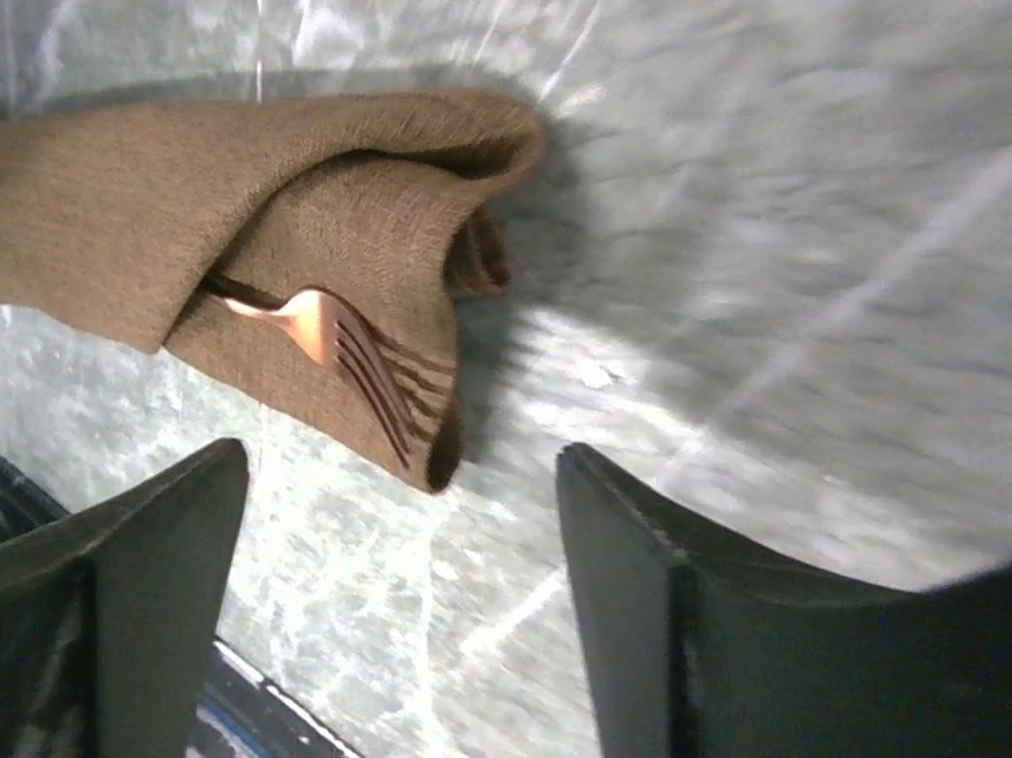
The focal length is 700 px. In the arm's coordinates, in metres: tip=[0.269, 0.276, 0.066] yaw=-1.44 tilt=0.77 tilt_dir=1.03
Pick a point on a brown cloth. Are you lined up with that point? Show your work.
Brown cloth: pixel (286, 196)
Where the gripper would land if it went straight down: (519, 379)
Offset right in the image ≈ -0.048 m
Offset up in the image ≈ 0.047 m
Image right, in the arm's axes = (cos(yaw), sin(yaw)) = (cos(-1.44), sin(-1.44)) = (0.130, -0.991)
Image up, in the arm's axes = (-sin(yaw), cos(yaw)) = (0.991, 0.130)
Move = offset right × image right + offset up × image up = -0.048 × (0.130, -0.991) + 0.047 × (0.991, 0.130) = (0.040, 0.054) m
Target = tip + move = (0.269, 0.276) + (0.040, 0.054) = (0.309, 0.330) m
Distance to move = √(0.040² + 0.054²) = 0.067 m
Lined up (within 0.02 m)? 0.067 ≥ 0.02, so no
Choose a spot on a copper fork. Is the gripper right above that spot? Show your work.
Copper fork: pixel (319, 320)
Where the gripper would land if it went straight down: (519, 379)
Offset right in the image ≈ -0.051 m
Offset up in the image ≈ 0.012 m
Image right, in the arm's axes = (cos(yaw), sin(yaw)) = (cos(-1.44), sin(-1.44)) = (0.130, -0.991)
Image up, in the arm's axes = (-sin(yaw), cos(yaw)) = (0.991, 0.130)
Move = offset right × image right + offset up × image up = -0.051 × (0.130, -0.991) + 0.012 × (0.991, 0.130) = (0.005, 0.052) m
Target = tip + move = (0.269, 0.276) + (0.005, 0.052) = (0.274, 0.328) m
Distance to move = √(0.005² + 0.052²) = 0.052 m
Lined up (within 0.02 m)? 0.052 ≥ 0.02, so no
